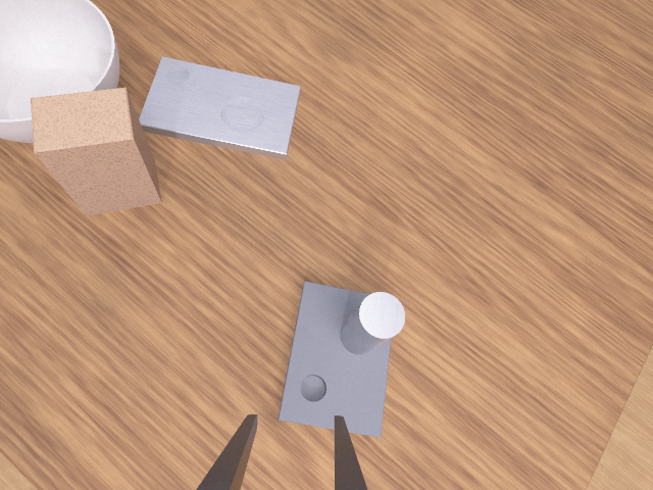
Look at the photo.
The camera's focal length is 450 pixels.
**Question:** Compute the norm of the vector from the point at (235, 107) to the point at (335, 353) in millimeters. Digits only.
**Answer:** 193

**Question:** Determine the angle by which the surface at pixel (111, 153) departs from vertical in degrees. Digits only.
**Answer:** 0

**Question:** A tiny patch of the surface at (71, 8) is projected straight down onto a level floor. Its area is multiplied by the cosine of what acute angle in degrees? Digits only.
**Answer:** 81

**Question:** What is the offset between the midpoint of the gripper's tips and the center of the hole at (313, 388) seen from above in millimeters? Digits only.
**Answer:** 27

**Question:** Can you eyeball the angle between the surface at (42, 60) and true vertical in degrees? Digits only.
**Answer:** 47

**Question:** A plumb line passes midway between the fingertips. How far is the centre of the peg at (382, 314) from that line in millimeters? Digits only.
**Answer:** 69

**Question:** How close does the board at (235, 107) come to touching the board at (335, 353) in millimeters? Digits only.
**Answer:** 95

